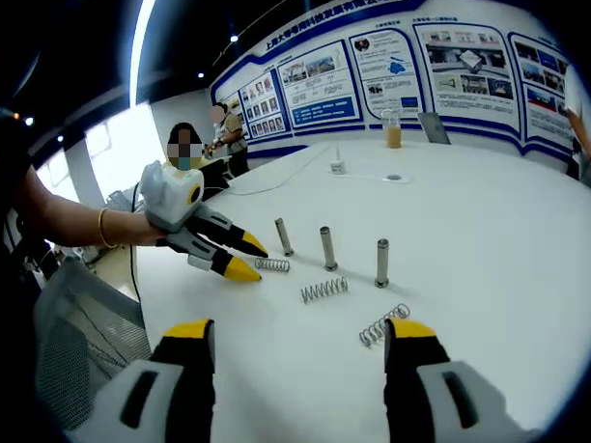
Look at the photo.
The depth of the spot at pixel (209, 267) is 0.234 metres.
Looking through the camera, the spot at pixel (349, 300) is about 0.201 metres away.
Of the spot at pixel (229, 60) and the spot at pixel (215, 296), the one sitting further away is the spot at pixel (229, 60).
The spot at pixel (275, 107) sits 2.912 metres from the camera.
